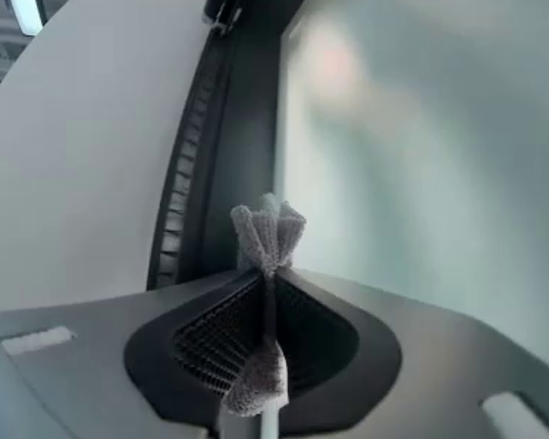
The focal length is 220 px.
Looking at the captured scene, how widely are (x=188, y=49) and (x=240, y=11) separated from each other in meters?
0.14

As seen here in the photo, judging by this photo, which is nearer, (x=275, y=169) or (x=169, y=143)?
(x=275, y=169)

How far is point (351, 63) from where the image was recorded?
119mm

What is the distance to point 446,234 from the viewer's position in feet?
0.24

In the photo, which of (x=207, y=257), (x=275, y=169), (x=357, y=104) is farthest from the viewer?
(x=275, y=169)

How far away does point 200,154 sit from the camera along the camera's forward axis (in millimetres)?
172

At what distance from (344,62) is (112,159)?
10.68 inches

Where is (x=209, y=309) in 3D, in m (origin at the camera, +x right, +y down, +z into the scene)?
(-0.023, 0.032, 0.077)

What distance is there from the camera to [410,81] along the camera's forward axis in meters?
0.08

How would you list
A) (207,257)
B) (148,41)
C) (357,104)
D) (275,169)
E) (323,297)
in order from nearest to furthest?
(323,297), (357,104), (207,257), (275,169), (148,41)

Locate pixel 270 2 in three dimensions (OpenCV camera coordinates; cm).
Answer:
(-0.5, -24.9, 18.0)

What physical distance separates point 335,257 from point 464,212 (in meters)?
0.07

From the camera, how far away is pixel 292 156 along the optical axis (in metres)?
0.18

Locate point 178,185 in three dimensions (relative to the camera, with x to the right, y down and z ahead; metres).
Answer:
(-0.074, -0.024, 0.162)

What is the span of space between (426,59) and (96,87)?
362mm

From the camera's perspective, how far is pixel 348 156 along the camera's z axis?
123mm

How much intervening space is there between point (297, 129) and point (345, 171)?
7.7 cm

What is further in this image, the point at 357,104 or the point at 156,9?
the point at 156,9

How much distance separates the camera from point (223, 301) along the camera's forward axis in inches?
3.39

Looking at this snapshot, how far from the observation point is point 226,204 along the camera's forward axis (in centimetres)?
18.0

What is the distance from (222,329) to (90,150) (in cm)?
27.0

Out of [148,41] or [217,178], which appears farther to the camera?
[148,41]

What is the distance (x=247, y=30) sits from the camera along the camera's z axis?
0.21 meters
